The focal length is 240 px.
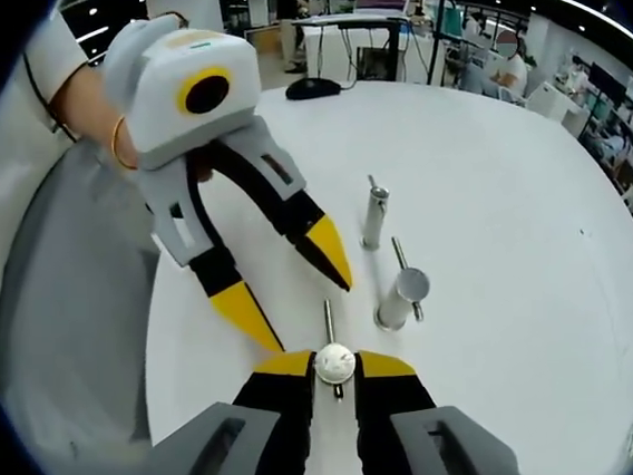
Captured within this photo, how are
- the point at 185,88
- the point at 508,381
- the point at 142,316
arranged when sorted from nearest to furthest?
the point at 185,88 < the point at 508,381 < the point at 142,316

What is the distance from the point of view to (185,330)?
0.17m

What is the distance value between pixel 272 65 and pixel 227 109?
427.1cm

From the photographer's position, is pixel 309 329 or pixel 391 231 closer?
pixel 309 329

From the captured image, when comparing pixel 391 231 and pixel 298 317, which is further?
pixel 391 231

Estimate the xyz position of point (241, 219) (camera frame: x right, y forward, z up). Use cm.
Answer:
(-7.8, 23.6, 1.9)

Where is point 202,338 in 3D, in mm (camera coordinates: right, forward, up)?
(-96, 166, -82)

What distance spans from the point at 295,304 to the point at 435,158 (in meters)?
0.26

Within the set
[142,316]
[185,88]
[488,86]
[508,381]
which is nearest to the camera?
[185,88]

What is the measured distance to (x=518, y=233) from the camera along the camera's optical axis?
0.20 meters

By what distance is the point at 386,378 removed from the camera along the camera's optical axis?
7.3 cm

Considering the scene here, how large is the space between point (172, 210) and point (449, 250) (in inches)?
8.70

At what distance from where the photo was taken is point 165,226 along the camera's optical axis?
106mm

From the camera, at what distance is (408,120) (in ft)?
1.11

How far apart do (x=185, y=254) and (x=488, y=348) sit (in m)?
0.23

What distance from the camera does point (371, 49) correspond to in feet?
5.13

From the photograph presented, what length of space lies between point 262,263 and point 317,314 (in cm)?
6.7

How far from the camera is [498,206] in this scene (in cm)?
22.4

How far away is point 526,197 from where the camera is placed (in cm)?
23.1

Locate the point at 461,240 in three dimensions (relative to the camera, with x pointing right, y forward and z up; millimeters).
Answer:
(143, 202, -1)

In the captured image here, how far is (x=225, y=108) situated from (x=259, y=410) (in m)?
0.14

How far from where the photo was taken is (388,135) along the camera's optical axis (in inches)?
12.21

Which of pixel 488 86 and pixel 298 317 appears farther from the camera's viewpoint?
pixel 488 86
